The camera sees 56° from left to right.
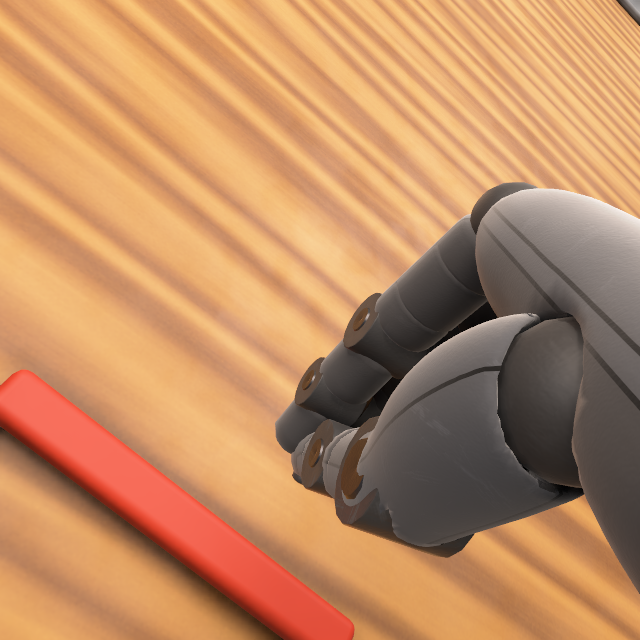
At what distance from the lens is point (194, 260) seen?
0.32 meters

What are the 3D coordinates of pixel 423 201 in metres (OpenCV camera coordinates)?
(0.079, -0.090, 0.461)

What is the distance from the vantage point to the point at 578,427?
0.07 metres

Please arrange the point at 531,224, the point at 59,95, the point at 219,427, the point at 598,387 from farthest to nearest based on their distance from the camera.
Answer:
the point at 59,95 → the point at 219,427 → the point at 531,224 → the point at 598,387

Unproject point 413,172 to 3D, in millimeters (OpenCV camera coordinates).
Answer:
(73, -115, 471)

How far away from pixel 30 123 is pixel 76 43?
0.07 m

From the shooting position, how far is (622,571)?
1.324ft

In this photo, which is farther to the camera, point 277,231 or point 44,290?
point 277,231

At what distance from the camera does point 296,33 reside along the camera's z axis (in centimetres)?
46.3

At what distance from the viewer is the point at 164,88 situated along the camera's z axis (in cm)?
35.8

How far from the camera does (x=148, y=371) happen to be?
0.27m

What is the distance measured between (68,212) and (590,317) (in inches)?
10.33

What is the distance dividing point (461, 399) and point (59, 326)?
21.6cm

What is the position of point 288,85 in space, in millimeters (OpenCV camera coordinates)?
(-22, -166, 428)

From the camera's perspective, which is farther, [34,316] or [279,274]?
[279,274]

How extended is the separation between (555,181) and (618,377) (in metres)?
0.60

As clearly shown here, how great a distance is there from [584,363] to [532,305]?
0.02 m

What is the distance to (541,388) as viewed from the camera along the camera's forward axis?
0.267ft

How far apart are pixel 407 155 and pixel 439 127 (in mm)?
71

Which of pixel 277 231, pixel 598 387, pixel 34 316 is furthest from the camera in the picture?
pixel 277 231

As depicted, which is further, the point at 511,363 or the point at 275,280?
the point at 275,280

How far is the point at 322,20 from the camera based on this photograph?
1.617 feet

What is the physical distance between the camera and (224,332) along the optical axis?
307 mm
